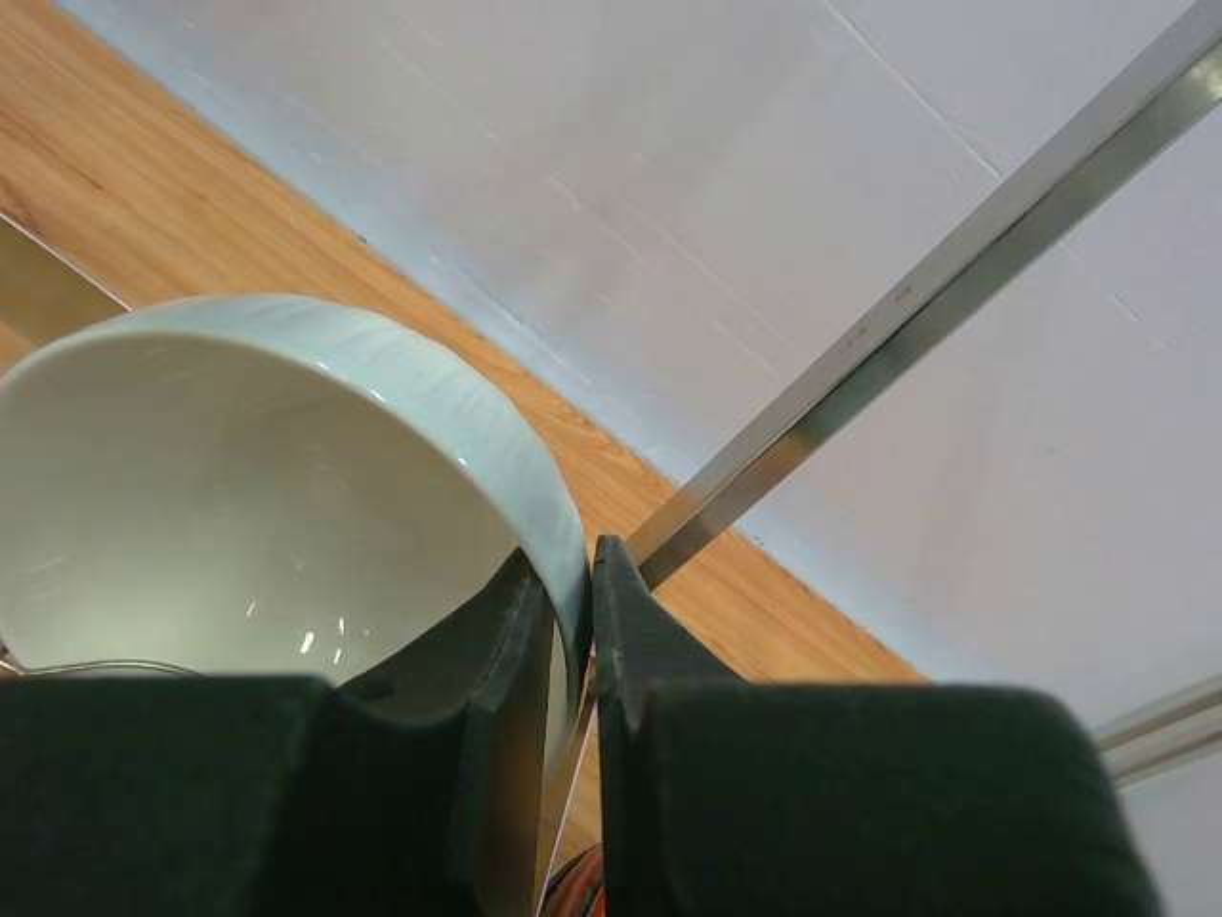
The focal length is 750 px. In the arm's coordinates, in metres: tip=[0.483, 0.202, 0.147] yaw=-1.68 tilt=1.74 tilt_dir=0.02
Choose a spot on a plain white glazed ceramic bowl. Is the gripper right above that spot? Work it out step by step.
Plain white glazed ceramic bowl: at (252, 482)
Where the gripper would land: (316, 805)
Error right in the picture ≈ -0.058 m
Error up in the picture ≈ 0.009 m
Picture right, in the arm's axes = (cos(yaw), sin(yaw)) = (cos(-1.68), sin(-1.68)) = (-0.109, -0.994)
Picture up, in the arm's axes = (-sin(yaw), cos(yaw)) = (0.994, -0.109)
Move = error right * picture right + error up * picture up = -0.058 * (-0.109, -0.994) + 0.009 * (0.994, -0.109) = (0.015, 0.057) m
New position = tip + move = (0.483, 0.202) + (0.015, 0.057) = (0.498, 0.259) m
Length of the move = sqrt(0.015^2 + 0.057^2) = 0.059 m
Lined up (within 0.02 m)? 0.059 >= 0.02, so no
